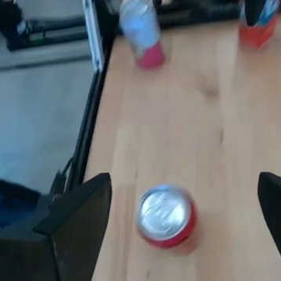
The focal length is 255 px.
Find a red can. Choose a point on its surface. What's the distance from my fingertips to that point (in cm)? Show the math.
Where the fingertips would meet: at (187, 184), depth ≈ 10.9 cm
Red can: at (166, 216), depth ≈ 24.9 cm
Ahead = object depth − fingertip depth = 24.9 − 10.9 = 14.0 cm
Right of the fingertips ≈ -0.7 cm
Down from the fingertips ≈ 5.6 cm
Distance = √(ahead² + right² + down²) = √(14.0² + (-0.7)² + 5.6²) = 15.1 cm
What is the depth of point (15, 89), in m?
1.668
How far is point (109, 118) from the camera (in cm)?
48.5
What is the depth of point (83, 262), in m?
0.073
